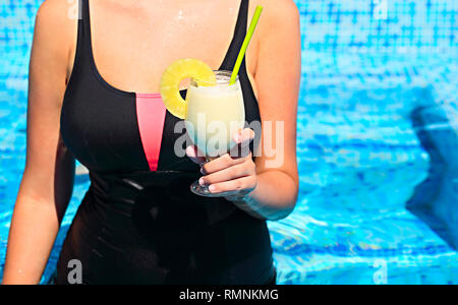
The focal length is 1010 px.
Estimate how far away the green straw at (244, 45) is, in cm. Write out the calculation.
Edges: (260, 5), (230, 84)
Physical span: about 10.8 cm
Apparent span = sqrt((260 - 230)^2 + (84 - 5)^2) = 85 px
Depth = focal length * physical span / apparent span = 1010 * 10.8 / 85 = 128.3 cm
